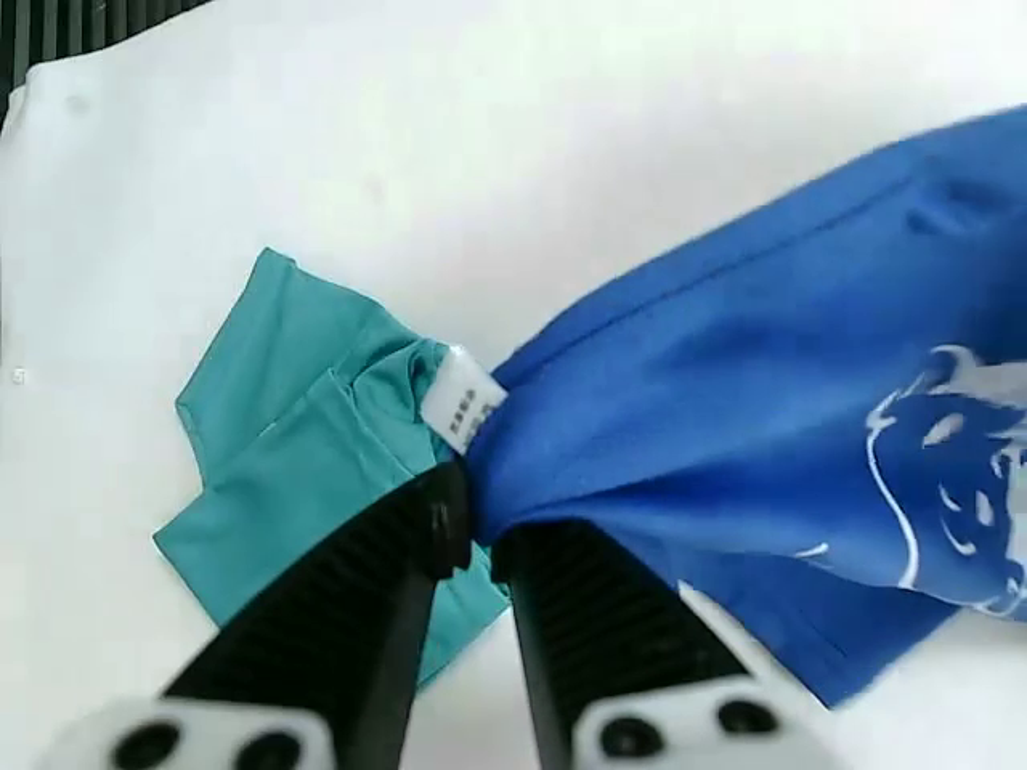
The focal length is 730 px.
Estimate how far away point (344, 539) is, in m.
0.110
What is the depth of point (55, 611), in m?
0.408
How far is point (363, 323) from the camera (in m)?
0.371
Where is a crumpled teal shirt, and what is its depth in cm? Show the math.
Position in the image: (307, 466)
Endpoints: (208, 611), (380, 308)
Size in the image = sqrt((380 - 208)**2 + (611 - 308)**2) = 348 px
Physical size ~ 17.7 cm
Distance = focal length * physical size / size in the image = 730 * 17.7 / 348 = 37.1 cm
